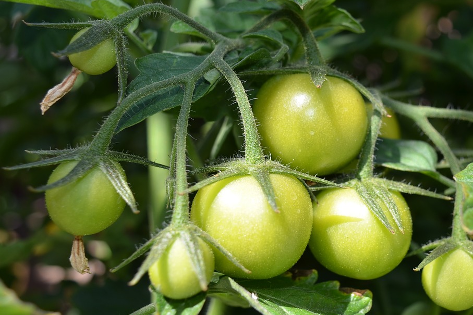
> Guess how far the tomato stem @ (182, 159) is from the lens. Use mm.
About 204 mm.
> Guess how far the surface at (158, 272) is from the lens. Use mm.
About 194 mm.
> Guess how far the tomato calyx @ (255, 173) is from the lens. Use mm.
About 207 mm.
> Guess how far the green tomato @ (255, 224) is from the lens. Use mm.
About 202 mm.
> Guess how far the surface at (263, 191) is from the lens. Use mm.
About 204 mm.
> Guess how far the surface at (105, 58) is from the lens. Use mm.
About 215 mm.
